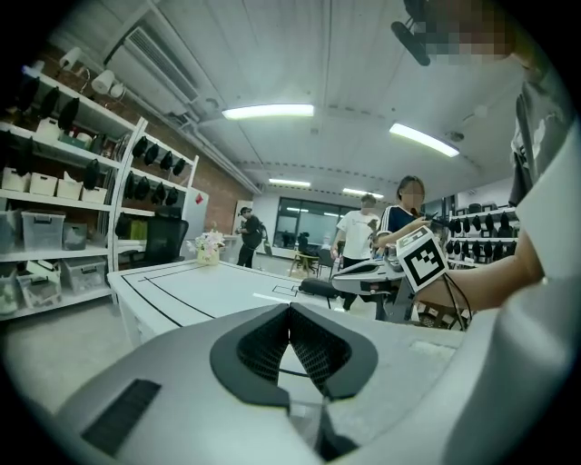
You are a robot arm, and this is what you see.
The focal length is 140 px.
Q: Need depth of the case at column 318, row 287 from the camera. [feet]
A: around 1.7 ft
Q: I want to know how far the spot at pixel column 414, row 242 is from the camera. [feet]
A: around 0.5 ft
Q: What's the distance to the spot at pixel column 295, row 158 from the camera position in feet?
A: around 10.5 ft
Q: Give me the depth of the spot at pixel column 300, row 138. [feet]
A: around 7.8 ft
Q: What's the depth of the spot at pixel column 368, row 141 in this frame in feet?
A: around 6.7 ft
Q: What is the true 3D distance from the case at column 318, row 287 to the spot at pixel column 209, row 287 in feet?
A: around 1.4 ft
